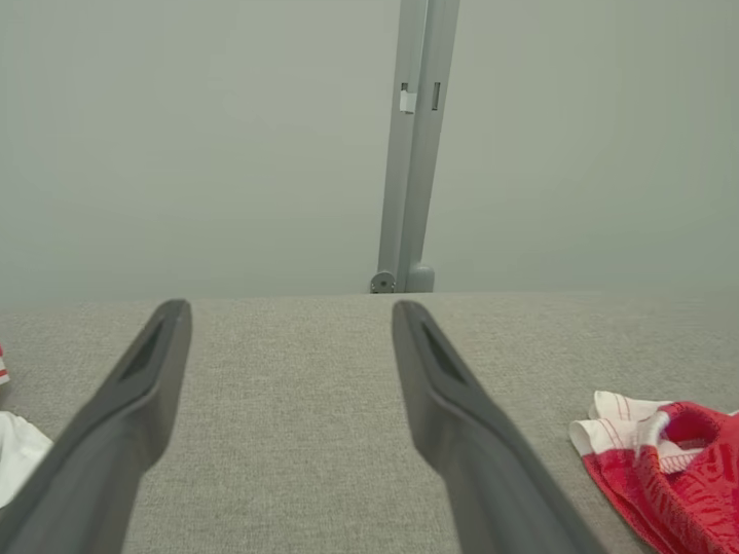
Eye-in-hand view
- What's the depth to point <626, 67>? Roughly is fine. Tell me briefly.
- Maybe 71 cm.
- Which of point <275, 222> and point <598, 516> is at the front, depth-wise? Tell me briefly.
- Point <598, 516> is the nearer one.
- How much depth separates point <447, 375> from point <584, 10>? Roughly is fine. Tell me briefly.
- It's 58 cm deeper.
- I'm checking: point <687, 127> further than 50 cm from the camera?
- Yep.
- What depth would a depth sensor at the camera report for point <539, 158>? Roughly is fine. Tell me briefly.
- Depth: 75 cm.
